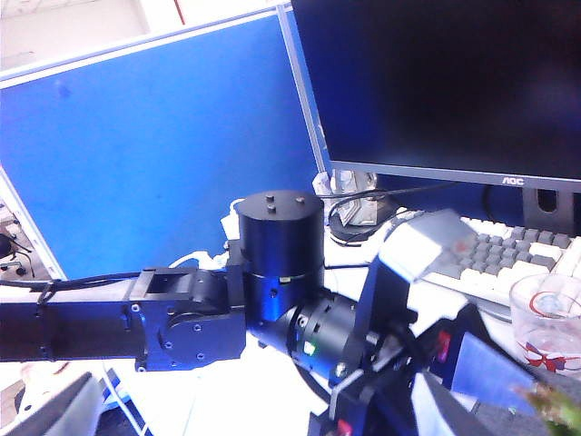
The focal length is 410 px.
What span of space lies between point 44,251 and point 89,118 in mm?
229

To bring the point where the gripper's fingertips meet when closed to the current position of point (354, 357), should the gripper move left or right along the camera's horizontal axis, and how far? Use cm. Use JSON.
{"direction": "right", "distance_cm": 4.4}

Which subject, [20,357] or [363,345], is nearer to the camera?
[363,345]

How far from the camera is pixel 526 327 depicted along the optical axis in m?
0.433

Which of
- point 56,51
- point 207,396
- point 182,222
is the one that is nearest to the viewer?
point 207,396

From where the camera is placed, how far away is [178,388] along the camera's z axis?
23.10 inches

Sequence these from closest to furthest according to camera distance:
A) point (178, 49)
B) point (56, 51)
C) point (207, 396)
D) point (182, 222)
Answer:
point (207, 396)
point (178, 49)
point (182, 222)
point (56, 51)

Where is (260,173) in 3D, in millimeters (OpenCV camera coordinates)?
(-77, -97, 913)

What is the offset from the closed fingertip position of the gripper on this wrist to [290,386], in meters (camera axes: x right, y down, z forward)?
(0.003, 0.182, 0.439)

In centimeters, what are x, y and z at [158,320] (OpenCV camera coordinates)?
(-9.2, 7.0, 27.8)

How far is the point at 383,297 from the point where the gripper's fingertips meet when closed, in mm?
166

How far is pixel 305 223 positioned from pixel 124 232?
0.577m

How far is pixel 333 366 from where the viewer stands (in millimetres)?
259

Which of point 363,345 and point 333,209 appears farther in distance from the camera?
point 333,209

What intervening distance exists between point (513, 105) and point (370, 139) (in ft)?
0.695

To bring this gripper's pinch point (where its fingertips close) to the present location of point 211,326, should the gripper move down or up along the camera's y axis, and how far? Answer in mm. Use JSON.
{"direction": "down", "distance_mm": 36}

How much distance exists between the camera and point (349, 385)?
205mm

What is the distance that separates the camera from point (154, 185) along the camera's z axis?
30.27 inches

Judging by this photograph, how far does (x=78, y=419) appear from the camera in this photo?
0.277 feet

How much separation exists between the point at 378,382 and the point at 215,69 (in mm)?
732

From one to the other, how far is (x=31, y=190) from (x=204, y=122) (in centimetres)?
31.9

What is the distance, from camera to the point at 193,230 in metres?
0.833

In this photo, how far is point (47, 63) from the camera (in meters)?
0.635

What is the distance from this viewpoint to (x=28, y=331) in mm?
278

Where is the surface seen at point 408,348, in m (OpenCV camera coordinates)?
(0.069, 0.080, 0.253)

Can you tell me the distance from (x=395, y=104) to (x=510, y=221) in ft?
0.942
